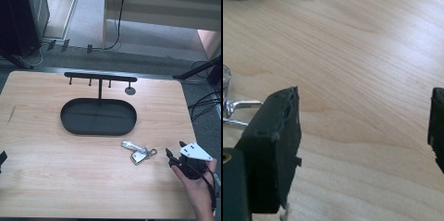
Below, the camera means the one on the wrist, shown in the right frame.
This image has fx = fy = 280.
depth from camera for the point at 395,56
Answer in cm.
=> 23.1 centimetres
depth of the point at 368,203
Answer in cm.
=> 15.8 centimetres
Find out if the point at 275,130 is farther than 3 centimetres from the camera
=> Yep
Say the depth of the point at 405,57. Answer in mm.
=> 234 millimetres
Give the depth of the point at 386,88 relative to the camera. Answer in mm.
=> 209 millimetres
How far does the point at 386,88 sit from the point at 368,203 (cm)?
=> 8.8 centimetres
